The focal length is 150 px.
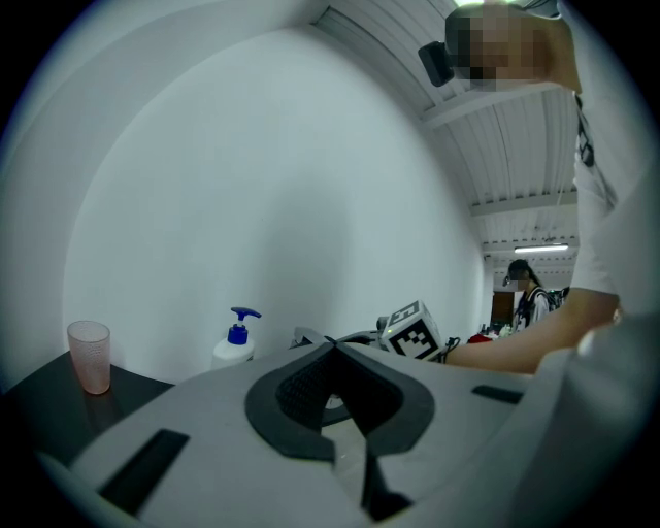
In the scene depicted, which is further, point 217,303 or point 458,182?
point 458,182

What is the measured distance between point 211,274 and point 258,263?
3.80 inches

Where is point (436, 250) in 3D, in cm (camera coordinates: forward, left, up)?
(85.3, -64.7, 8.7)

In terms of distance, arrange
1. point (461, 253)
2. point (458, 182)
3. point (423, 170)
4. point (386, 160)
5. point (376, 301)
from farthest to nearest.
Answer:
point (458, 182)
point (461, 253)
point (423, 170)
point (386, 160)
point (376, 301)

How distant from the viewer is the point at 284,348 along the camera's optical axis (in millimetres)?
335

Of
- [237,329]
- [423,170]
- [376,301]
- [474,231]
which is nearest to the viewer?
[237,329]

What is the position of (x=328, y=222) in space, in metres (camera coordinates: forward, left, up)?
(0.414, 0.008, 0.114)

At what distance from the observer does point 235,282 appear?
0.938 feet

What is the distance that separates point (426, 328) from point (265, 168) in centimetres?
44.4

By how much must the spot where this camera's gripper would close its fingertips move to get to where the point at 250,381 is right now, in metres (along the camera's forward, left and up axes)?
(-0.056, 0.043, 0.002)

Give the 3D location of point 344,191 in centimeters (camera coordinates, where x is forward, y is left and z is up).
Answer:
(45.1, -4.1, 22.4)

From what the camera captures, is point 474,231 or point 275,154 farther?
point 474,231

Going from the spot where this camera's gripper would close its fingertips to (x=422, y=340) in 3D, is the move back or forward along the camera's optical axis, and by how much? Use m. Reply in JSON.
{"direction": "forward", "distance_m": 0.072}

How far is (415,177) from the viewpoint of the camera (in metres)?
0.742

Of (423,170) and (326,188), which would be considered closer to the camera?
(326,188)

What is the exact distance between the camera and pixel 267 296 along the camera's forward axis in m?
0.321

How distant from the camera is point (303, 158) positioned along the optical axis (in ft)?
1.232

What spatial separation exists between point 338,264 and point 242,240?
0.248m

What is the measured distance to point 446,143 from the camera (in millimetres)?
1284

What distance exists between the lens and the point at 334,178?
1.412 feet

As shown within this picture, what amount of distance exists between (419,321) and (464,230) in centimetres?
191.6

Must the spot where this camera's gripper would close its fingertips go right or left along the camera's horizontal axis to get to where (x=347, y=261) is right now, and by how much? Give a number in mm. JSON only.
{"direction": "right", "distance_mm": 36}

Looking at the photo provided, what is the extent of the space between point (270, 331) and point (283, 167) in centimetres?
39.4

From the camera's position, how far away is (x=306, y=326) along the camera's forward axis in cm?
37.0

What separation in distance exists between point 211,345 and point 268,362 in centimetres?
29.7

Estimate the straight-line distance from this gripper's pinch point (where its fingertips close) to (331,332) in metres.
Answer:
0.328

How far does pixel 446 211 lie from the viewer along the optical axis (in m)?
1.029
